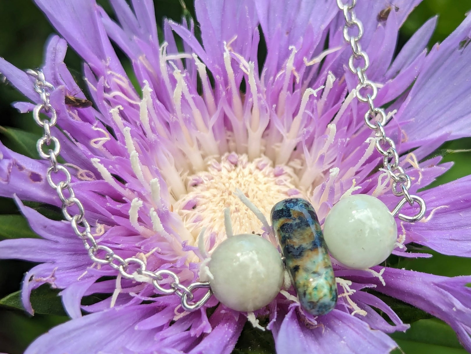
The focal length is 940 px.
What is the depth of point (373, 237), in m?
0.098
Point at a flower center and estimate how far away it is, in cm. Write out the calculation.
Pixel: (223, 194)
Endpoints: (177, 213), (295, 173)
Size in pixels = √((295 - 177)² + (213 - 173)²) = 125 px
True size ≈ 1.6 cm
Depth = focal length × true size / size in pixels = 940 × 1.6 / 125 = 12.0 cm
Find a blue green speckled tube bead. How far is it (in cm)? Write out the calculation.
Pixel: (305, 254)
Endpoints: (287, 198), (324, 313)
Size in pixels = √((324 - 287)² + (313 - 198)²) = 121 px
True size ≈ 1.2 cm
Depth = focal length × true size / size in pixels = 940 × 1.2 / 121 = 9.3 cm
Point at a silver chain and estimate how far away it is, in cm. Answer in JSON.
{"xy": [371, 88], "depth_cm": 11.3}
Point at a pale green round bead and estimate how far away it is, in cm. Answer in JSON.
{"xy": [360, 231], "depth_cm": 9.8}
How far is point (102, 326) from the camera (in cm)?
9.7
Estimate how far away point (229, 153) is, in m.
0.124
